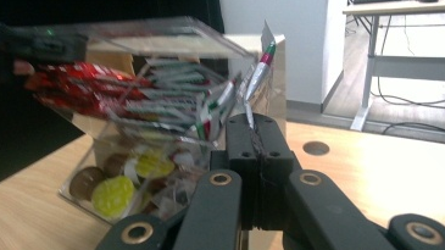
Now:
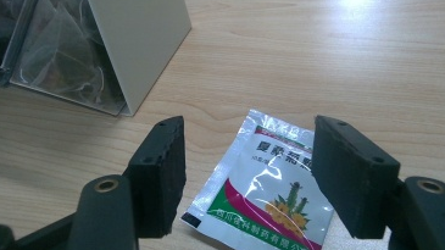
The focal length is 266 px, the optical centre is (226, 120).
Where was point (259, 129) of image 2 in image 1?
out of view
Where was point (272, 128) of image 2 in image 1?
out of view
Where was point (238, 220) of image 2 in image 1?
out of view
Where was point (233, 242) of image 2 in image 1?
out of view
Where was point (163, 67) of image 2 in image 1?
[268, 248]
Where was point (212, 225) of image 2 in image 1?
out of view
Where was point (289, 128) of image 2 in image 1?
out of view
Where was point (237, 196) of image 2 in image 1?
out of view
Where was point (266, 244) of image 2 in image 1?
out of view
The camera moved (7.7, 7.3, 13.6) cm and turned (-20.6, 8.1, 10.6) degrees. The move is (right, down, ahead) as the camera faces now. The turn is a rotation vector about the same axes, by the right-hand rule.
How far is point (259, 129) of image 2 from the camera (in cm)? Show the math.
Match in image 1: out of view, so can't triangulate
Depth ≈ 17.0 cm
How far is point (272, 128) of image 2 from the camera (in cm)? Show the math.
Match in image 1: out of view, so can't triangulate
Depth ≈ 16.9 cm
